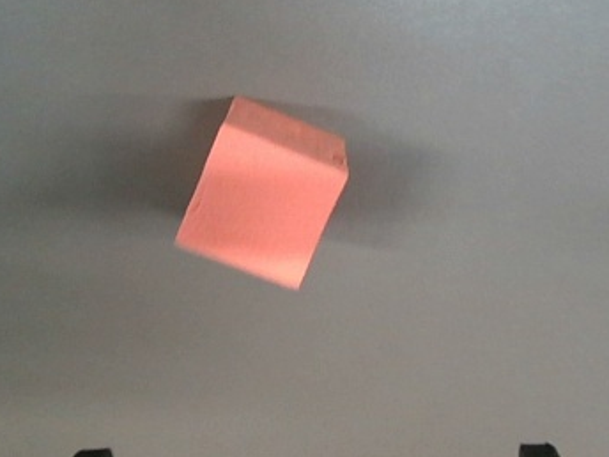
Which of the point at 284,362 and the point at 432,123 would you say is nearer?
the point at 432,123

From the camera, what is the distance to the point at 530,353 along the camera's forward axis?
40.0 cm

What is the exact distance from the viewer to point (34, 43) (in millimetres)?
347

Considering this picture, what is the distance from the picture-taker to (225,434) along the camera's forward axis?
428 millimetres

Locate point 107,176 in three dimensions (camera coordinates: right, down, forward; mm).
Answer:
(-104, -28, 372)

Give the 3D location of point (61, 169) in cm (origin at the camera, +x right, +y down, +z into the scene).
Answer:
(-12.7, -3.1, 37.1)

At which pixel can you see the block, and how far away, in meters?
(264,193), 0.306 meters

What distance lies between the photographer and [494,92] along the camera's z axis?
0.345 meters

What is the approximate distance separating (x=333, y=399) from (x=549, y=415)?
134 mm

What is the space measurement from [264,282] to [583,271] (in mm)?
181

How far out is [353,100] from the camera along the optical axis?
35.1 centimetres

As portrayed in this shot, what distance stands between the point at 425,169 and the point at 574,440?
8.06 inches

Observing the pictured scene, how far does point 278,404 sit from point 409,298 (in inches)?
4.11

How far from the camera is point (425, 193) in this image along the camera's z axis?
14.46 inches

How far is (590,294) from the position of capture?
1.262ft

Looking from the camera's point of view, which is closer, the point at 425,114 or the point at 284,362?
the point at 425,114

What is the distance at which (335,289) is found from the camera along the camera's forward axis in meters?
0.390

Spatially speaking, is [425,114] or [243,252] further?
[425,114]
